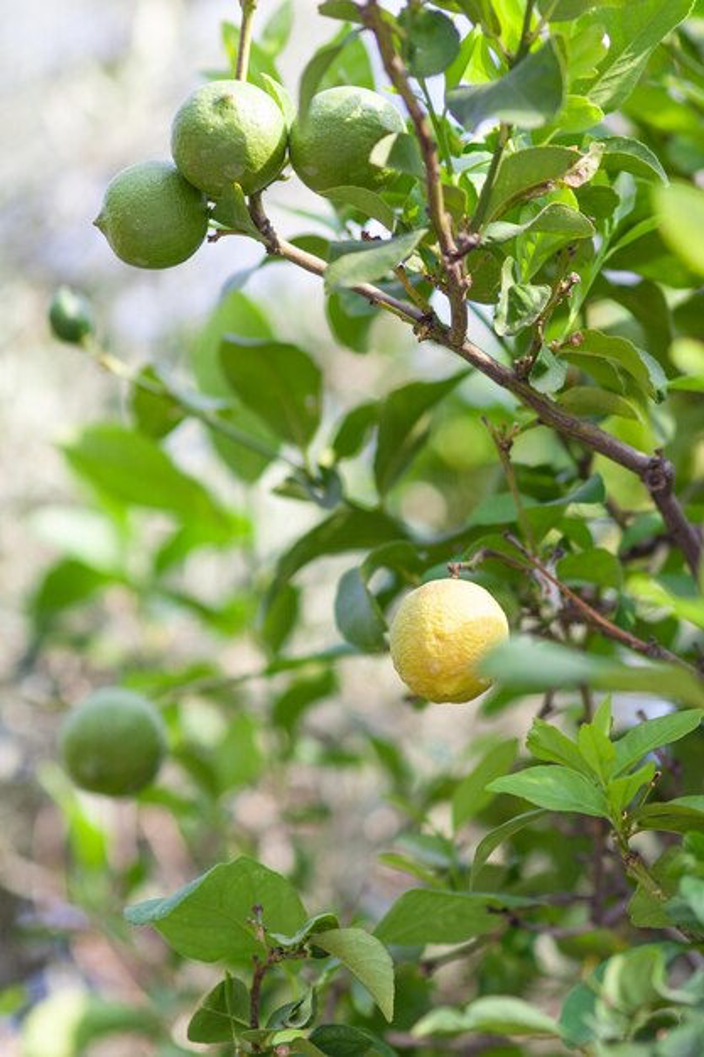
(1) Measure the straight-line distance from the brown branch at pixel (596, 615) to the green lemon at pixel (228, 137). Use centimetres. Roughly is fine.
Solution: Around 30 cm, point to point.
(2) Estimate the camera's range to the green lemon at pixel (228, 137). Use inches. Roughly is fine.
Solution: I'd estimate 33 in.
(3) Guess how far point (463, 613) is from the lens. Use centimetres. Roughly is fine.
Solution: 86 cm or so.
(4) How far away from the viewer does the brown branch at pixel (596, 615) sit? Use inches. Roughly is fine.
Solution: Around 37 in.
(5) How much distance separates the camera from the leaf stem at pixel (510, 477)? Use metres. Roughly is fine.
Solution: Its depth is about 0.96 m.
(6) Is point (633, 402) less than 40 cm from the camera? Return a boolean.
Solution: false
